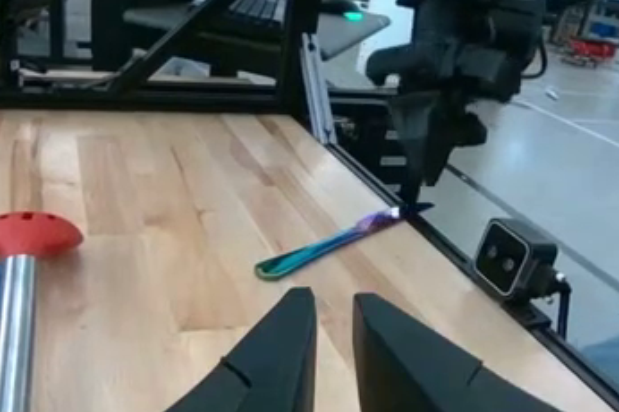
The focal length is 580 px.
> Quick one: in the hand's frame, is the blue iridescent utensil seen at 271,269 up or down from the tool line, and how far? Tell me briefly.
The gripper should go 12.3 centimetres down.
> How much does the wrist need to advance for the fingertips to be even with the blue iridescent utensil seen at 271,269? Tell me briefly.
Around 27.9 centimetres forward.
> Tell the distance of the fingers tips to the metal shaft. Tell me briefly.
The metal shaft is 21.4 centimetres away.
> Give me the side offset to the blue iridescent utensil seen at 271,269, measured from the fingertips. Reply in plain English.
Roughly 1.9 centimetres left for the blue iridescent utensil seen at 271,269.
